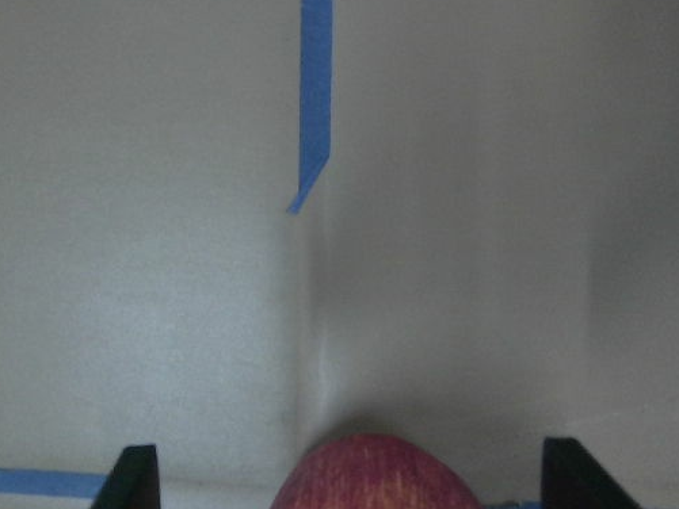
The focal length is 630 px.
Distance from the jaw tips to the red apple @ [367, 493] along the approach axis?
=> 1.1 cm
